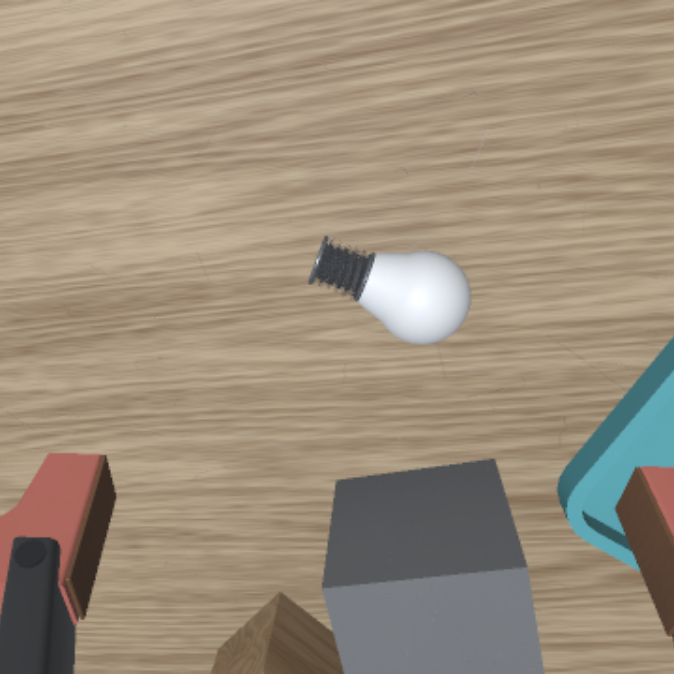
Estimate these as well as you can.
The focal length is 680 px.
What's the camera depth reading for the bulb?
20.6 centimetres
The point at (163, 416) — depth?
26.2 centimetres
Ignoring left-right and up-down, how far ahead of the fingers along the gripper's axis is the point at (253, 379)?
10.4 centimetres
